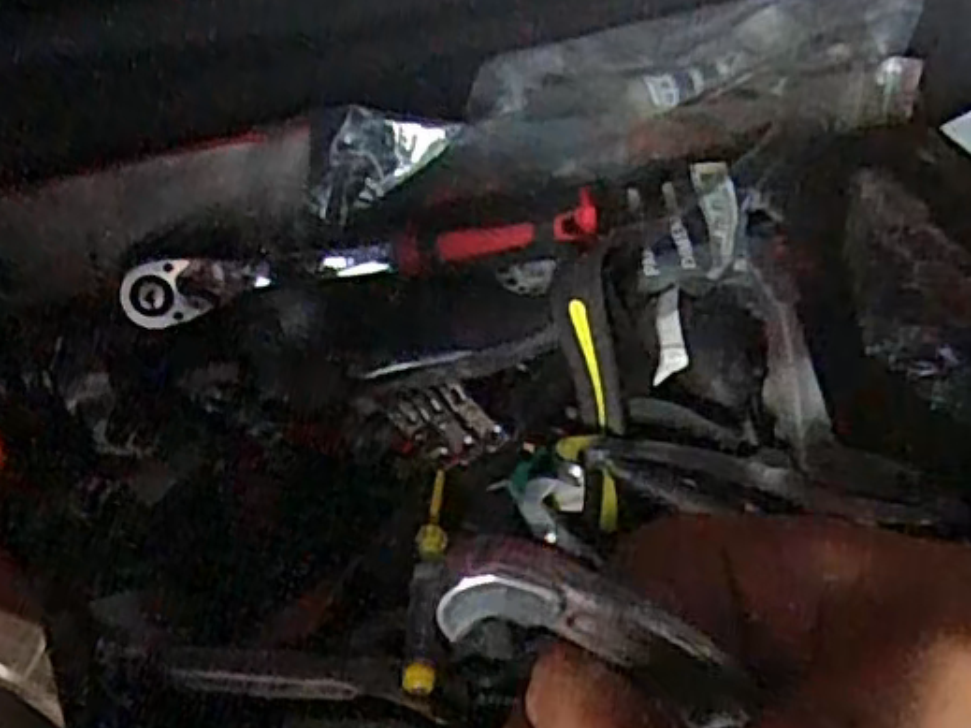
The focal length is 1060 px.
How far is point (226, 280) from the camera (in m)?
0.542
